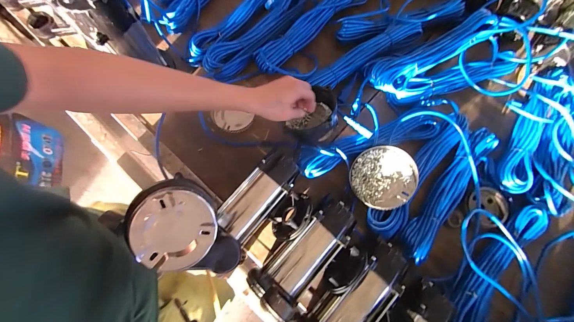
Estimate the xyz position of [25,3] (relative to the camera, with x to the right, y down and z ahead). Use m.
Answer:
(-0.666, -0.402, 0.655)

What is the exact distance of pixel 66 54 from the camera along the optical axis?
1.001ft

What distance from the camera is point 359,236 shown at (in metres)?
0.56

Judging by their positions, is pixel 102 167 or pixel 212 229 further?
pixel 102 167

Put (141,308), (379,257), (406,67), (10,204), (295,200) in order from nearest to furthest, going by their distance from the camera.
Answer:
(10,204) < (141,308) < (379,257) < (295,200) < (406,67)

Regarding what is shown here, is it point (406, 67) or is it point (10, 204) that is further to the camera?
point (406, 67)

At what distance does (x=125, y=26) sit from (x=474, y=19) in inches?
31.08

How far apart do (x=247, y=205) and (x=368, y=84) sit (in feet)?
1.45

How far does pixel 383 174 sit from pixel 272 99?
311 millimetres

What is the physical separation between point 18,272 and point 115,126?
47.0cm

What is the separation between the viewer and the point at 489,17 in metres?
0.64

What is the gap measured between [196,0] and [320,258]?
720 millimetres

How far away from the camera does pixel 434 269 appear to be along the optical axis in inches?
22.06

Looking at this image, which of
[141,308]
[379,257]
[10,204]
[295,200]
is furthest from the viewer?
[295,200]

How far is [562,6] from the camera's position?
0.76m

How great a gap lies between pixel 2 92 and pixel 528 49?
105.6cm

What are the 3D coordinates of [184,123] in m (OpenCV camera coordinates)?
(-0.252, -0.091, 0.627)

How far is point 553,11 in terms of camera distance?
0.78 meters

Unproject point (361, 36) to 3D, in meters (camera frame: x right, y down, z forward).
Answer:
(0.199, -0.335, 0.688)

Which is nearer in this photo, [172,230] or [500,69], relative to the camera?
[172,230]

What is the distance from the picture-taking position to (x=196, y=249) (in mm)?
333

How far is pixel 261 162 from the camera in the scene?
0.52m

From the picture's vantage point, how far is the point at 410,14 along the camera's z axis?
0.71m
